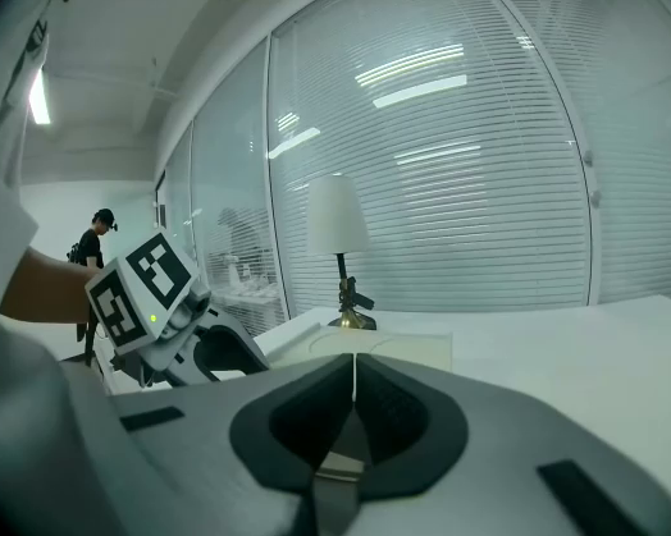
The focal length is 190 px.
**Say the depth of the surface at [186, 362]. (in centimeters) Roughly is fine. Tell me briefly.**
Along the camera's viewing axis, the surface at [186, 362] is 15 centimeters out.

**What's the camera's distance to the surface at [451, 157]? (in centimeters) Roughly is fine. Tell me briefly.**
Relative to the camera, the surface at [451, 157] sits at a depth of 43 centimeters.

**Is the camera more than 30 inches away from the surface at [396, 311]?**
no

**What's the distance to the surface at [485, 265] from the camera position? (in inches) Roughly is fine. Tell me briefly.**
The surface at [485, 265] is at a depth of 17 inches.

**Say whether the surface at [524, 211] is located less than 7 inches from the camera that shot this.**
no

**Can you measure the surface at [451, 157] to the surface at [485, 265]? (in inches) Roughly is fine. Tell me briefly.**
Straight-line distance, the surface at [451, 157] to the surface at [485, 265]: 12 inches.

